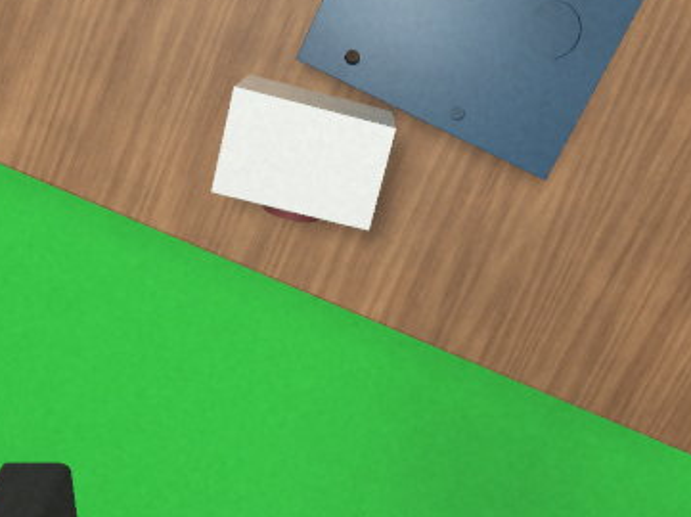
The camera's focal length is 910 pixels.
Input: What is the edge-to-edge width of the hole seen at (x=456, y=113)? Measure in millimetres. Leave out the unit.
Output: 8
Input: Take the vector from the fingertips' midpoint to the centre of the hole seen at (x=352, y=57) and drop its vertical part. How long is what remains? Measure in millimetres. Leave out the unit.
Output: 41
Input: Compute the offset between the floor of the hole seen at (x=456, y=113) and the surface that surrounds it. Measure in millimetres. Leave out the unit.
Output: 5
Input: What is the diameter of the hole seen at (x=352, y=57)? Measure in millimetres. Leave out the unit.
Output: 8
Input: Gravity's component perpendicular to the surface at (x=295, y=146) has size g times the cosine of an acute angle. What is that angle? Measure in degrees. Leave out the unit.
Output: 0
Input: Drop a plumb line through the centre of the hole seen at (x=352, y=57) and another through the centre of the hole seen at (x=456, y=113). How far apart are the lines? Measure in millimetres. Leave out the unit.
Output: 65
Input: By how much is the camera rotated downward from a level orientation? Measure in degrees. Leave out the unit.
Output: 73
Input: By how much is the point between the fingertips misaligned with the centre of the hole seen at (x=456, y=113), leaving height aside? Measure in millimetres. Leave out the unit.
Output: 40
